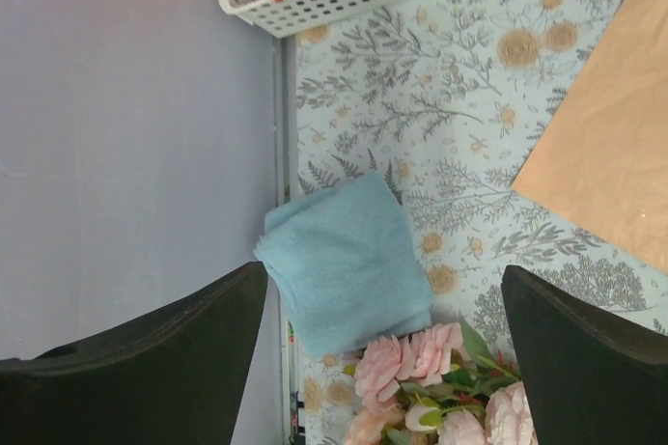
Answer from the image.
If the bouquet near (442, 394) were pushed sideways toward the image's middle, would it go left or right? Left.
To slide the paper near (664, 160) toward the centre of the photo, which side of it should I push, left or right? Right.
